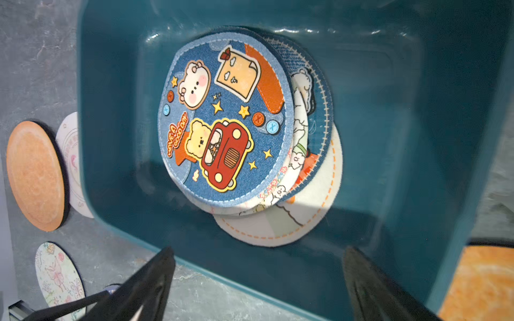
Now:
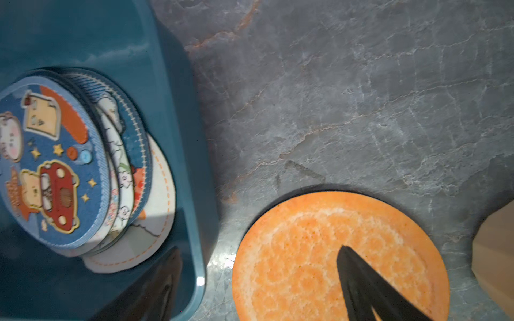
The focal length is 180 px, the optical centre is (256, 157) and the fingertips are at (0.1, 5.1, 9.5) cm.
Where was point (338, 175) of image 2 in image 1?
out of view
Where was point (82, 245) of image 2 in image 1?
[228, 207]
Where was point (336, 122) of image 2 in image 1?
out of view
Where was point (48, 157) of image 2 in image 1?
[229, 115]
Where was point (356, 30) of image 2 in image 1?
out of view
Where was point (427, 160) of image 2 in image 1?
out of view
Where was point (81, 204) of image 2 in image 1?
[245, 170]
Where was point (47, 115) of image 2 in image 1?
[244, 76]
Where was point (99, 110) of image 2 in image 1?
[294, 84]
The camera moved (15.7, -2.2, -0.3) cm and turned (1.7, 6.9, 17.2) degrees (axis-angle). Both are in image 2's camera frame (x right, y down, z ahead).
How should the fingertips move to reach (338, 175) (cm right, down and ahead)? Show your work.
Match in image 1: out of view, so can't triangulate
Depth ≈ 17.1 cm
Right of the camera = (x − centre x) × depth ÷ focal length = (338 − 256) × 17.1 ÷ 180 = 7.8 cm
Down from the camera = (y − centre y) × depth ÷ focal length = (175 − 157) × 17.1 ÷ 180 = 1.7 cm
From the fingertips = (right, down, depth) − fingertips = (7.8, 1.7, 17.1) − (0.1, 5.1, 9.5) = (7.7, -3.4, 7.6) cm
Between the fingers? no
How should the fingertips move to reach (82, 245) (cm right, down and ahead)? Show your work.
Match in image 1: (228, 207)
Lens distortion: small
With the camera's turn undone = (228, 207) rotated by (-1.7, -6.9, -17.2) degrees = (223, 223)
Disparity in x = 223 − 82 = 141 px
Pixels from centre = 223 − 256 = -33 px
Depth = (focal length × move right − pixels from centre × move ahead) ÷ disparity = (180 × 15.7 − (-33) × (-0.3)) ÷ 141 = (2826 − 9.9) ÷ 141 = 2816.1 ÷ 141 = 20.0 cm
Right of the camera ≈ -19.5 cm
Down from the camera ≈ 9.1 cm
From the fingertips = (right, down, depth) − fingertips = (-19.5, 9.1, 20.0) − (0.1, 5.1, 9.5) = (-19.6, 4.0, 10.5) cm
Between the fingers? no
